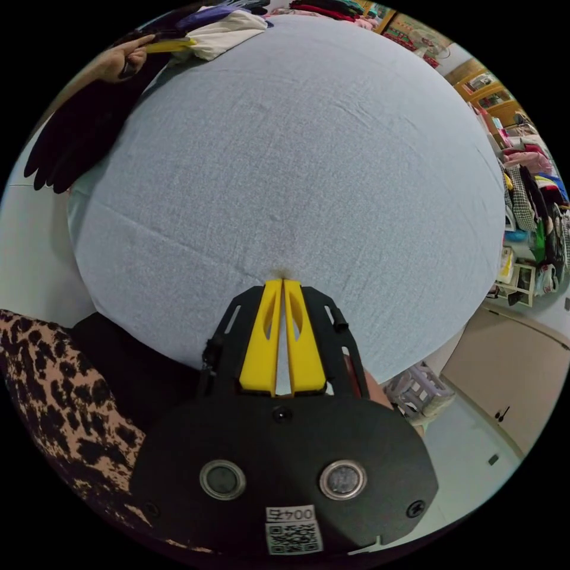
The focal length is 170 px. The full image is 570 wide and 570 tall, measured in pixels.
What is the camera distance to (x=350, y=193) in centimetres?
17.7

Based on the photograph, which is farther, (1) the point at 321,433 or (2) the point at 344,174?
(2) the point at 344,174

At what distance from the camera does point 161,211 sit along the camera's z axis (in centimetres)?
17.0

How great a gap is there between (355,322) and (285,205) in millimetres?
175

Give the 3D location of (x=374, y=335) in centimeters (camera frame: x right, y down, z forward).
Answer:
(13.1, 6.8, 21.9)

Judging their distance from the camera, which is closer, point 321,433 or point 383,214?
point 321,433

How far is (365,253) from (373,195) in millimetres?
81

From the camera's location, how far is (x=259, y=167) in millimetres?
166

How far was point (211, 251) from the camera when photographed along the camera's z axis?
0.184m

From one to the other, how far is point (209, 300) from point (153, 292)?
0.303ft

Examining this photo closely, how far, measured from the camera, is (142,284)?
0.187 m

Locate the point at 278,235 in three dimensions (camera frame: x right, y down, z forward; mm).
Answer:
(-9, -62, 185)

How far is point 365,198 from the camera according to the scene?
178 millimetres

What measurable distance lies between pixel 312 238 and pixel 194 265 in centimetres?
14.8

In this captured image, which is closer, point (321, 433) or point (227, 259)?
point (321, 433)

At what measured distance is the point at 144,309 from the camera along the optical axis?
19.5 cm

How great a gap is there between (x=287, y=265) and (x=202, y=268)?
0.105m

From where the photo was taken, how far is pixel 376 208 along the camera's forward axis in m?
0.182

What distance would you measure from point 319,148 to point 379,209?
112mm

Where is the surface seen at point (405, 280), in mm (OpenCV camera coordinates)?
(175, -13, 204)

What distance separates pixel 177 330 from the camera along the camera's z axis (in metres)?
0.204
